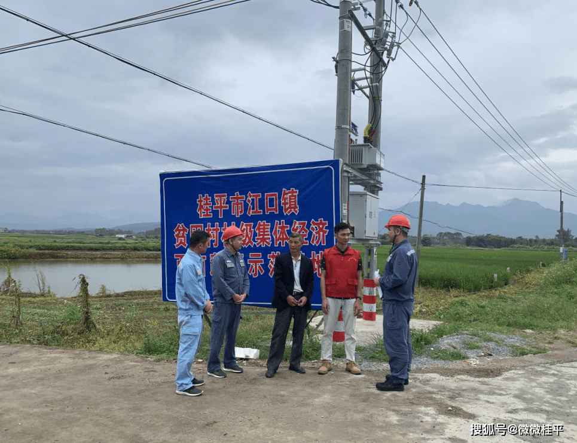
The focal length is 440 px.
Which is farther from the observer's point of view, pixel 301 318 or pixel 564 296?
pixel 564 296

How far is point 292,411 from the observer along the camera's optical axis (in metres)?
3.84

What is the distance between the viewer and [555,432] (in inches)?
131

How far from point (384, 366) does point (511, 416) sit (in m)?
1.89

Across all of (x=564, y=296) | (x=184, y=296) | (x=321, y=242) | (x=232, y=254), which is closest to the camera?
(x=184, y=296)

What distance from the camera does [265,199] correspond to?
668 centimetres

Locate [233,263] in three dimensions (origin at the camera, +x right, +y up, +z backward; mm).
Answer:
(-643, -497, -5164)

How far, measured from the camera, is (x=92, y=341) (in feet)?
23.2

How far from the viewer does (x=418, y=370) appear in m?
5.21

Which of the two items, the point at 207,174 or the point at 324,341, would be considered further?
the point at 207,174

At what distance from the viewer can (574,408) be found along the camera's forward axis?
385 centimetres

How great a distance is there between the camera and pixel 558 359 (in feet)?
18.8

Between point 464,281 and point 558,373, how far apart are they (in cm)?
1225

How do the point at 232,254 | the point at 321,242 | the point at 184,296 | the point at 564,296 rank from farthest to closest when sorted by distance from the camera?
the point at 564,296, the point at 321,242, the point at 232,254, the point at 184,296

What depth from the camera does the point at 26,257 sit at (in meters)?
35.3

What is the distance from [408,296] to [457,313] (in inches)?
216

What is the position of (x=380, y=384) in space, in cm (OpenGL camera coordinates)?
(92, -163, -442)

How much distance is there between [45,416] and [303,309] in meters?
2.76

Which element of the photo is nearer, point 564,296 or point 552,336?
point 552,336

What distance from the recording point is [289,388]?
4.52 m

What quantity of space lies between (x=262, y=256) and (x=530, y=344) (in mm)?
4159

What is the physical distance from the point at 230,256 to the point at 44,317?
622cm

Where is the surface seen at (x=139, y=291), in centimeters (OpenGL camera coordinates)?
(-575, -269, -1698)
